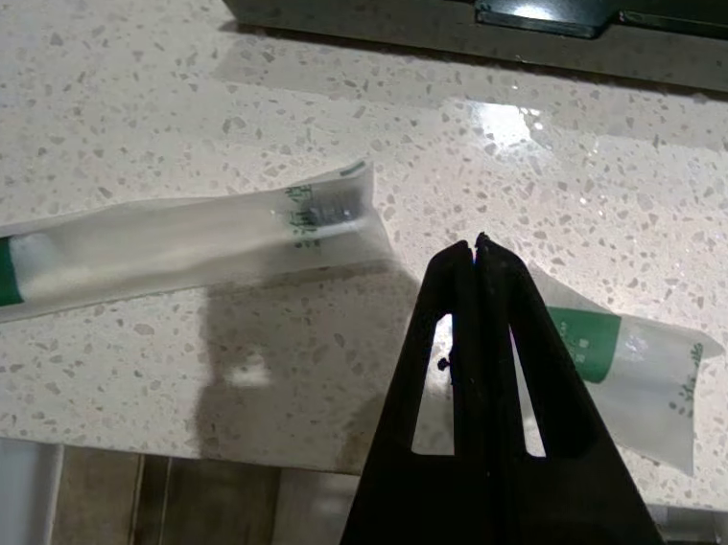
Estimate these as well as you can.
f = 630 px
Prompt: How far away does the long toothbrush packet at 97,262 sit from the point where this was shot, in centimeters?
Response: 22.9

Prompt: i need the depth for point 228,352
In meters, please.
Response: 0.236

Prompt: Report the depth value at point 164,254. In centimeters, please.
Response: 22.8

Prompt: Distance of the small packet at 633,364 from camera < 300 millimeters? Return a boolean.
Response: True

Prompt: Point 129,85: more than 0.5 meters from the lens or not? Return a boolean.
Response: False

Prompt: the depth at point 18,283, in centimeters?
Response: 22.9

